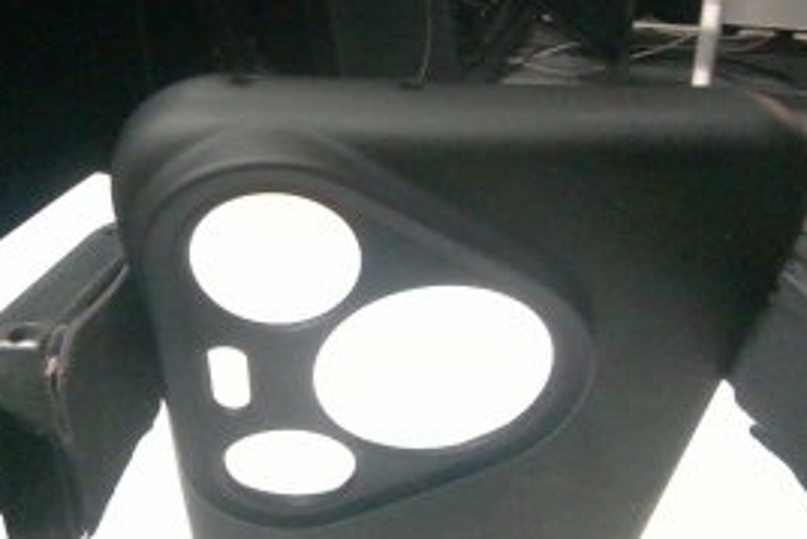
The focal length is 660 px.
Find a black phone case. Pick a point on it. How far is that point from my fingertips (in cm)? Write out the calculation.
Where the fingertips would meet: pixel (426, 247), depth ≈ 11.2 cm
Black phone case: pixel (459, 332), depth ≈ 7.8 cm
Forward = object depth - fingertip depth = 7.8 - 11.2 = -3.4 cm
Right of the fingertips ≈ 0.1 cm
Down from the fingertips ≈ 0.8 cm
Total distance = √(forward² + right² + down²) = √((-3.4)² + 0.1² + 0.8²) = 3.5 cm
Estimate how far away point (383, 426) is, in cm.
8.4
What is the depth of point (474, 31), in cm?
176.0
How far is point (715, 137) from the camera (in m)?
0.07
